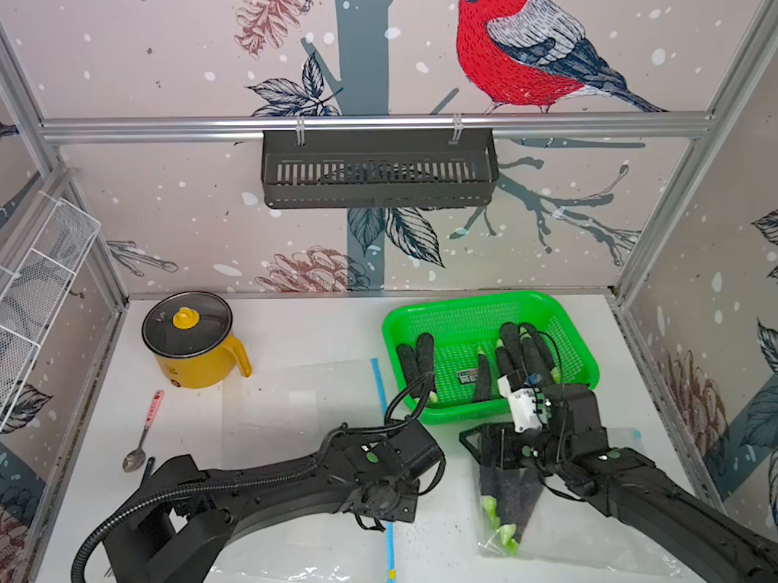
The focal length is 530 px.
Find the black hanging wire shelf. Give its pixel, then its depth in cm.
(340, 170), 108.3 cm
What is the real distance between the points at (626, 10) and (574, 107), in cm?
15.6
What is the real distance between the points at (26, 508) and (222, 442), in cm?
35.2
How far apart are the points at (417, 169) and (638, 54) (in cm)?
41.5
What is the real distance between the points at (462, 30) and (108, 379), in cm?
92.7
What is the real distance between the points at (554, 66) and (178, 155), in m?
0.69
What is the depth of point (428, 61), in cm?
89.8
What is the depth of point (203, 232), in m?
1.15
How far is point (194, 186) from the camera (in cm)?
107.6
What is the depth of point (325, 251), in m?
1.20
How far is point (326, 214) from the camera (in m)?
1.13
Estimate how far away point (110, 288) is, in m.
1.23
